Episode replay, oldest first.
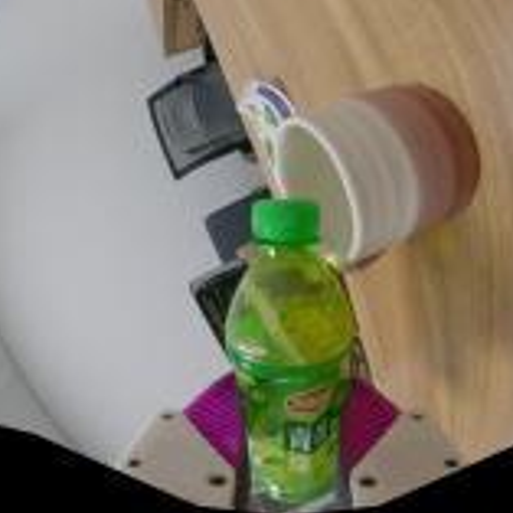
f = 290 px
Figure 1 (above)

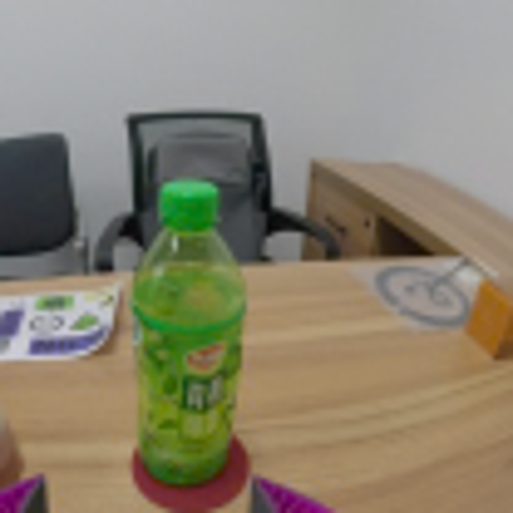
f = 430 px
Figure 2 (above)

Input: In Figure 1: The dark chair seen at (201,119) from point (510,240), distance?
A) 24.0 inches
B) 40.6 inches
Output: B)
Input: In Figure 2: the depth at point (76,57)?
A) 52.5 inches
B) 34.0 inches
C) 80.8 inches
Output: A)
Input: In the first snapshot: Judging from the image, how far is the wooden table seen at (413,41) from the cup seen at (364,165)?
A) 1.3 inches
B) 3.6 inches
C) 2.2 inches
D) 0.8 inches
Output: B)
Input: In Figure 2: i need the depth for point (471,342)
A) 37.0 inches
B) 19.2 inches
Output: B)
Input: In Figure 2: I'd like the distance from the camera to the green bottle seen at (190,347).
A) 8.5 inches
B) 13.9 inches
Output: A)
